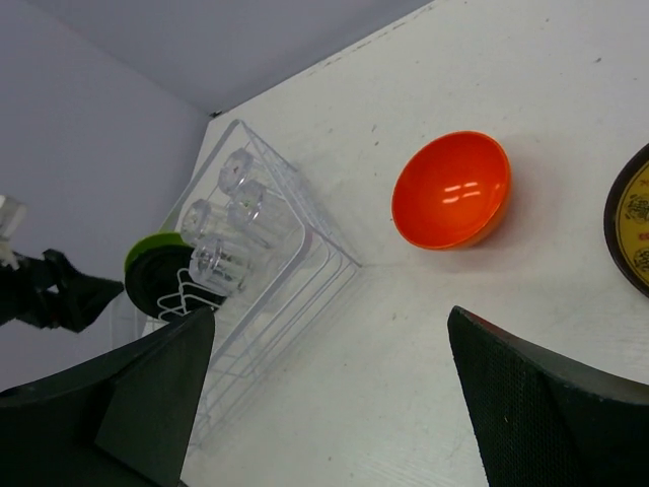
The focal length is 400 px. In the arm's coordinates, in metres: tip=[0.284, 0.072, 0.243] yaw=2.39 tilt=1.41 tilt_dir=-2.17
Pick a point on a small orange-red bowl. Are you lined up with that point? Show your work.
Small orange-red bowl: at (453, 188)
Spot straight below the gripper: (544, 374)
Gap right in the image ~ -0.035 m
Gap up in the image ~ 0.174 m
Image right, in the arm's axes = (cos(yaw), sin(yaw)) = (cos(2.39), sin(2.39)) = (-0.731, 0.683)
Image up, in the arm's axes = (-sin(yaw), cos(yaw)) = (-0.683, -0.731)
Move = gap right * image right + gap up * image up = -0.035 * (-0.731, 0.683) + 0.174 * (-0.683, -0.731) = (-0.093, -0.151) m
New position = tip + move = (0.284, 0.072) + (-0.093, -0.151) = (0.191, -0.079) m
Length of the move = sqrt((-0.093)**2 + (-0.151)**2) = 0.177 m
Lined up (within 0.02 m)? 0.177 >= 0.02, so no
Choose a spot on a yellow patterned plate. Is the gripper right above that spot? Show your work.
Yellow patterned plate: at (627, 203)
Spot straight below the gripper: (544, 374)
Gap right in the image ~ 0.087 m
Gap up in the image ~ 0.107 m
Image right, in the arm's axes = (cos(yaw), sin(yaw)) = (cos(2.39), sin(2.39)) = (-0.731, 0.683)
Image up, in the arm's axes = (-sin(yaw), cos(yaw)) = (-0.683, -0.731)
Move = gap right * image right + gap up * image up = 0.087 * (-0.731, 0.683) + 0.107 * (-0.683, -0.731) = (-0.137, -0.019) m
New position = tip + move = (0.284, 0.072) + (-0.137, -0.019) = (0.147, 0.053) m
Length of the move = sqrt((-0.137)**2 + (-0.019)**2) = 0.138 m
Lined up (within 0.02 m)? 0.138 >= 0.02, so no
